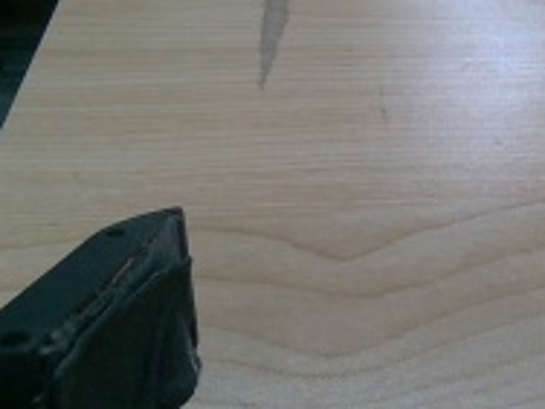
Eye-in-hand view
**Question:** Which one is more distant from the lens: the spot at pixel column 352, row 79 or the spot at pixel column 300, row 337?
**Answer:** The spot at pixel column 352, row 79

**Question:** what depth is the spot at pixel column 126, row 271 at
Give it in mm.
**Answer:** 81 mm

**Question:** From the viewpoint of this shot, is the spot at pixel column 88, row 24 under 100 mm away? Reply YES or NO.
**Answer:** NO

